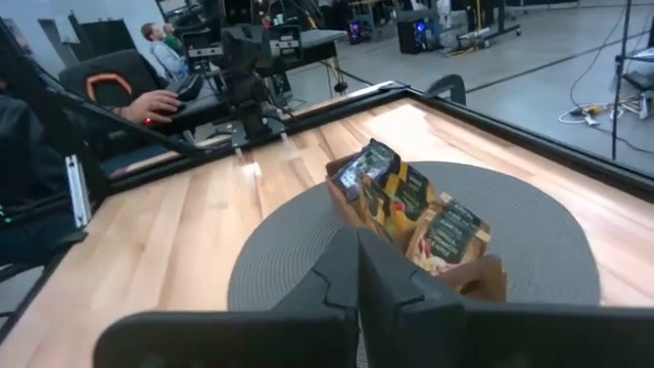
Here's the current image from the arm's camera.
Q1. Along the viewing direction, how far away is point (632, 61)?
A) 1086 cm B) 260 cm C) 675 cm D) 419 cm
A1. B) 260 cm

Q2. Is the camera closer to point (229, 36) than to point (95, 35)?
A) Yes B) No
A2. A) Yes

Q3. Looking at this photo, would you say point (560, 81) is nearer to the camera than point (209, 61)?
A) No B) Yes
A3. A) No

Q4. hey which is further back, point (582, 85) or point (106, 34)
A) point (106, 34) B) point (582, 85)
A4. A) point (106, 34)

Q5. If you measured straight from point (209, 61) to point (106, 34) with a ruler, what would you get?
A) 511 cm B) 921 cm C) 2989 cm D) 1659 cm
A5. A) 511 cm

Q6. Could you tell me how far apart point (229, 36) and point (632, 61) really are?
A) 805 cm B) 526 cm C) 343 cm D) 1233 cm
A6. C) 343 cm

Q7. What's the 3D distance point (582, 85) to point (560, 81)?
A) 20 cm B) 33 cm
A7. A) 20 cm

